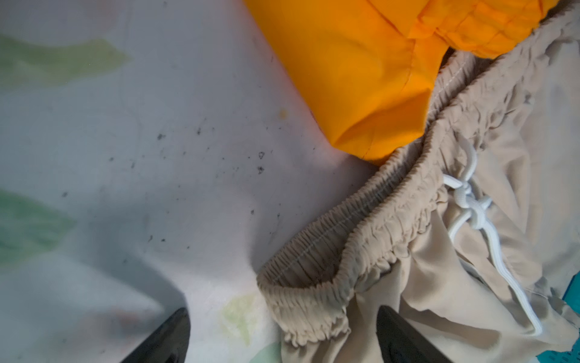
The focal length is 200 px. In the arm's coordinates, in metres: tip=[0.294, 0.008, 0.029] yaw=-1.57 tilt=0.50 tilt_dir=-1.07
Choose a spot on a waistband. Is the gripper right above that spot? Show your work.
Waistband: at (314, 264)
Where the gripper would land: (275, 306)
Gap right in the picture ≈ 0.024 m
Gap up in the picture ≈ 0.013 m
Picture right, in the arm's axes = (cos(yaw), sin(yaw)) = (cos(-1.57), sin(-1.57)) = (0.001, -1.000)
Picture up, in the arm's axes = (-sin(yaw), cos(yaw)) = (1.000, 0.001)
Move = gap right × picture right + gap up × picture up = 0.024 × (0.001, -1.000) + 0.013 × (1.000, 0.001) = (0.013, -0.024) m
Goal = tip + move = (0.294, 0.008) + (0.013, -0.024) = (0.307, -0.016) m
Length of the move = √(0.013² + (-0.024)²) = 0.027 m
Lined up (within 0.02 m)? 0.027 ≥ 0.02, so no
